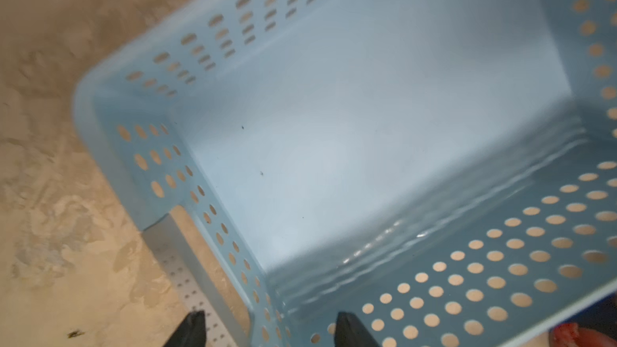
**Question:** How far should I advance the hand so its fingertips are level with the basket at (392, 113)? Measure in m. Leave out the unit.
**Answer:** 0.128

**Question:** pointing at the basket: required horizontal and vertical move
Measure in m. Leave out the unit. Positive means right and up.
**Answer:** (0.086, 0.038)

